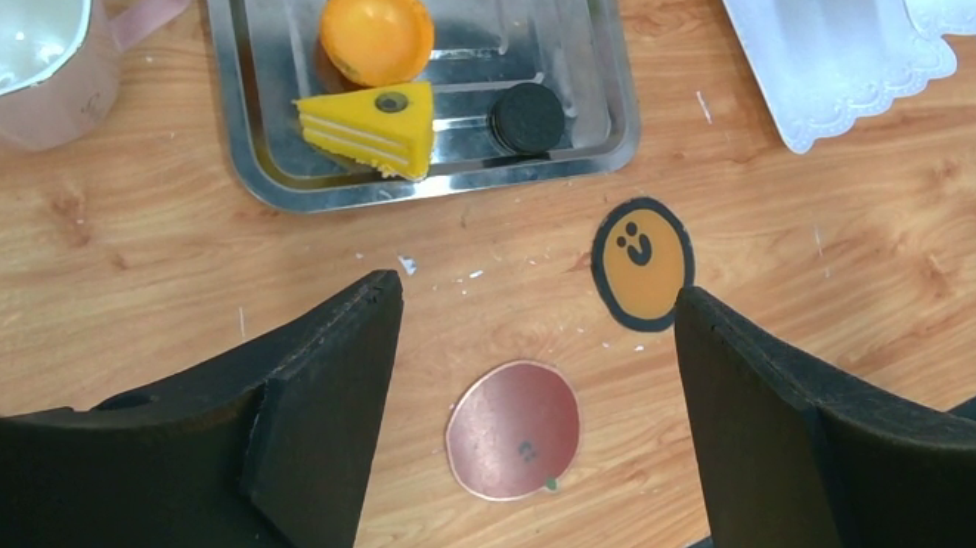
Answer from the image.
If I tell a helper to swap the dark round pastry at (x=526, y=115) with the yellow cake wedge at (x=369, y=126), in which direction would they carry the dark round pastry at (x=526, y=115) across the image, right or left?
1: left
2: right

1

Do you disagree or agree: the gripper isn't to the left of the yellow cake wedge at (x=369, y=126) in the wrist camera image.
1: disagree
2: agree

2

